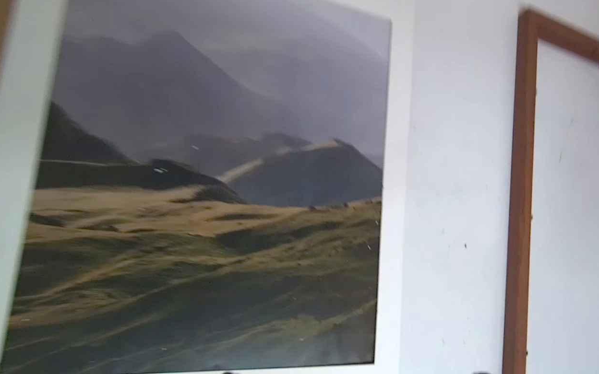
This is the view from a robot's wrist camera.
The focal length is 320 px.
For this image, determine the depth of the point at <375, 349>. I need it in inches. Digits only.

10.5

Has the point at <19, 179> got more than 4 inches of space between it and the camera?

Yes

The point at <33, 298> and the point at <585, 340>: which one is nearer to the camera?

point at <33, 298>

Please give distance of the point at <554, 309> from the point at <313, 216>. I need it in inches. Digits only.

11.2

What's the spatial distance between the point at <33, 298> and the point at <375, 349> in inches? Digits only.

9.8

Is the point at <313, 216> out past 6.3 inches from the camera?

Yes

